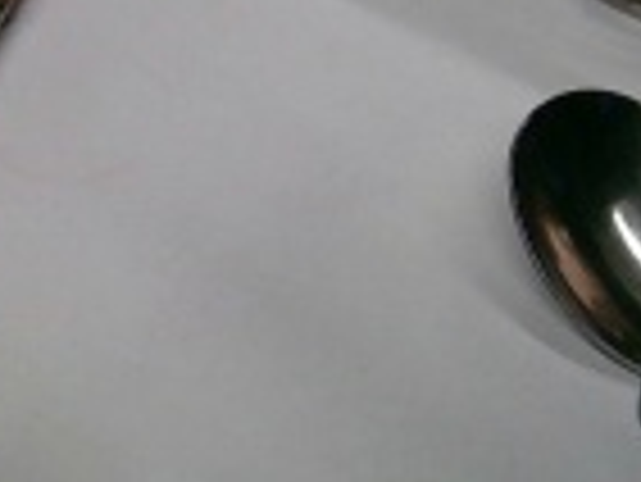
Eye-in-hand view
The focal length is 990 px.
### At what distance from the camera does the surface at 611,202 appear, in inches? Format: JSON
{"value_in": 6.8}

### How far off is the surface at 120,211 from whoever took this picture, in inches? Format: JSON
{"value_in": 7.5}

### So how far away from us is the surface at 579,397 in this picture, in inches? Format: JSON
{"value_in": 6.6}

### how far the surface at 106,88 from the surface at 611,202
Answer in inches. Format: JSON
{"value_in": 4.0}

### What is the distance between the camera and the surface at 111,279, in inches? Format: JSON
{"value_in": 7.1}

